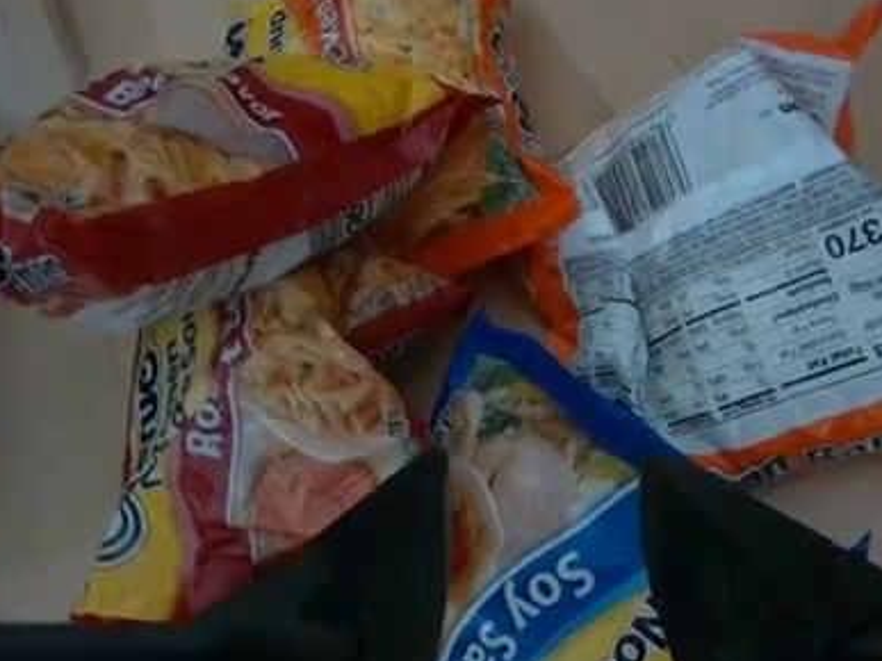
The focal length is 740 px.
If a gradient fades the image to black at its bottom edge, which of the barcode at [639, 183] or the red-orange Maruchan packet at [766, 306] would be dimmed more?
The red-orange Maruchan packet
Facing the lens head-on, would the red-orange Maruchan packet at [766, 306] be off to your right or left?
Left
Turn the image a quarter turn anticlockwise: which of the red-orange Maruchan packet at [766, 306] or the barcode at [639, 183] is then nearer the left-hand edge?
The barcode
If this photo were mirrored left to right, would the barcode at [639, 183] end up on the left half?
Yes
